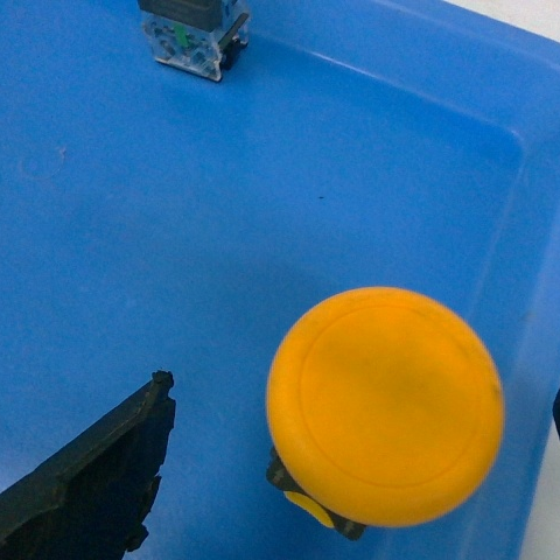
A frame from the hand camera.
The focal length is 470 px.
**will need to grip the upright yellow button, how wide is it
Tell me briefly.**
Probably around 3.8 centimeters.

